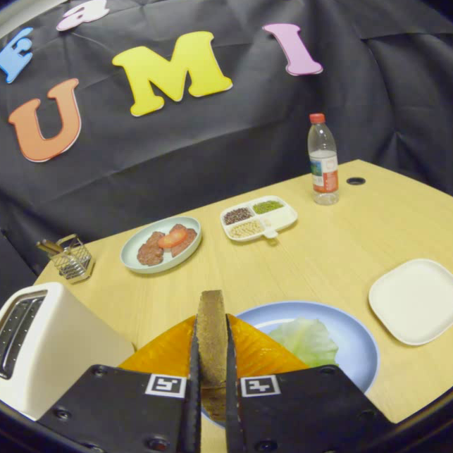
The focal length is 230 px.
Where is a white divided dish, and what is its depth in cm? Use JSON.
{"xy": [284, 218], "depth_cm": 49.3}
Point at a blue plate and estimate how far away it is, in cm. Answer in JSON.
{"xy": [353, 342], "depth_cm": 18.1}
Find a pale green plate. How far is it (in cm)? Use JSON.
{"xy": [129, 250], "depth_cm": 52.7}
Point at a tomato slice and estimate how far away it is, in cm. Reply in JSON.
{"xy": [172, 237], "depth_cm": 52.3}
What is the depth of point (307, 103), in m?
0.710
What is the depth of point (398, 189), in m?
0.490
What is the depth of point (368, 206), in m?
0.459
